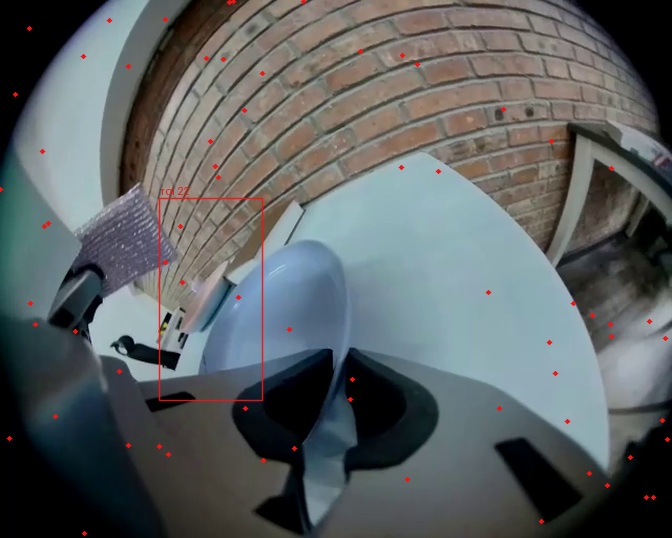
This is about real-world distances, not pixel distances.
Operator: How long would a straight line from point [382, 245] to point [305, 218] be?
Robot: 25.2 cm.
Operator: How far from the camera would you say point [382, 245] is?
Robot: 19.0 cm.
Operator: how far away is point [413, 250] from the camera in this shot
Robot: 16.1 cm.
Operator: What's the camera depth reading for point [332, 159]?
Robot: 33.2 cm.
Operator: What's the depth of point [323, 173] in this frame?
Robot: 36.0 cm.
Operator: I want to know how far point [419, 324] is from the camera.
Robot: 11.2 cm.
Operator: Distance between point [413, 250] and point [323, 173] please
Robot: 31.5 cm.
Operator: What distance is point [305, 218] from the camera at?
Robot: 37.9 cm.
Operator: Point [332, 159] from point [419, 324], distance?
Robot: 38.0 cm.
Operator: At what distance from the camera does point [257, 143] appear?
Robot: 30.5 cm.
